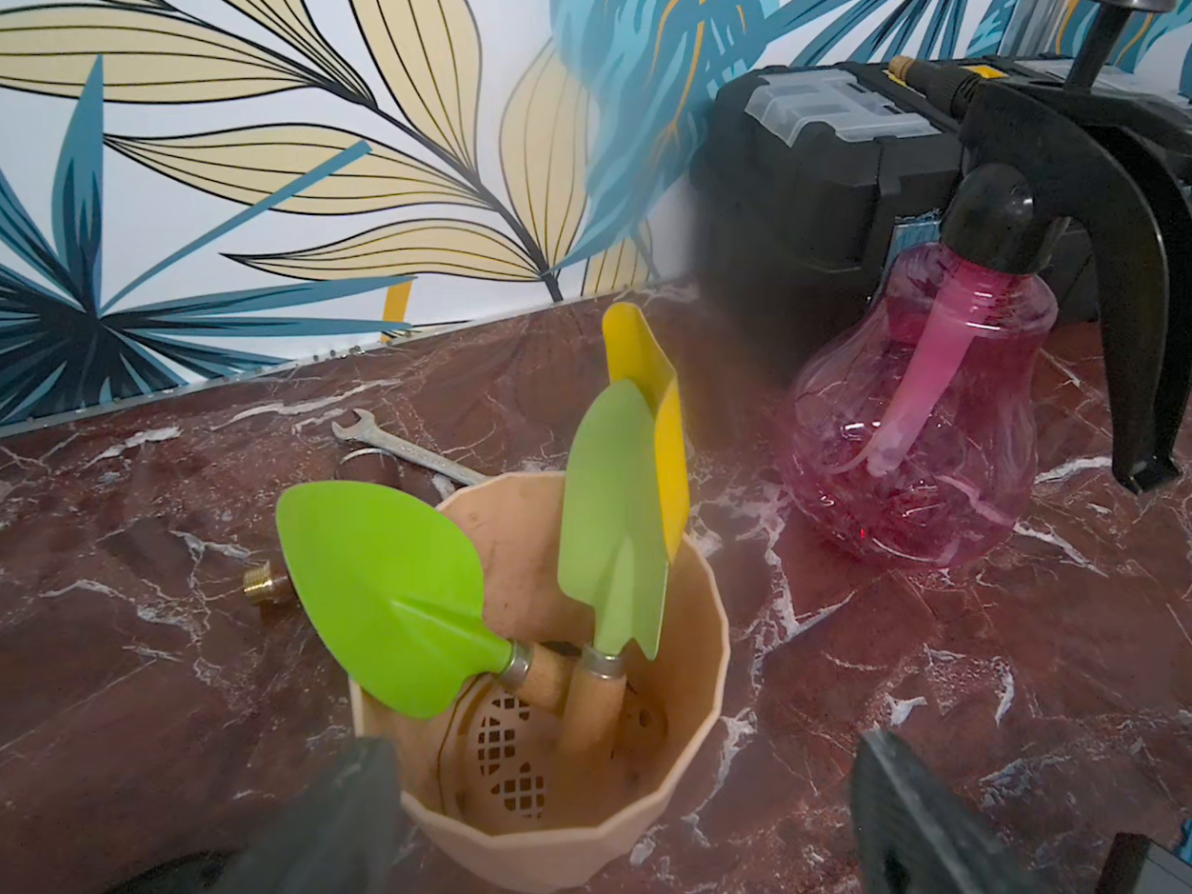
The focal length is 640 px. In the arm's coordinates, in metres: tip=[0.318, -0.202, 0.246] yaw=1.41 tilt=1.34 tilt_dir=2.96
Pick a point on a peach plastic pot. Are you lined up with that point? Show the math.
Peach plastic pot: at (568, 854)
Spot straight below the gripper: below the image
Error right in the image ~ -0.004 m
Error up in the image ~ 0.027 m
Image right, in the arm's axes = (cos(yaw), sin(yaw)) = (cos(1.41), sin(1.41)) = (0.160, 0.987)
Image up, in the arm's axes = (-sin(yaw), cos(yaw)) = (-0.987, 0.160)
Move = error right * image right + error up * image up = -0.004 * (0.160, 0.987) + 0.027 * (-0.987, 0.160) = (-0.027, 0.000) m
Target = tip + move = (0.318, -0.202) + (-0.027, 0.000) = (0.291, -0.202) m
Distance to move = sqrt((-0.027)**2 + 0.000**2) = 0.027 m
Lined up (within 0.02 m)? 0.027 >= 0.02, so no
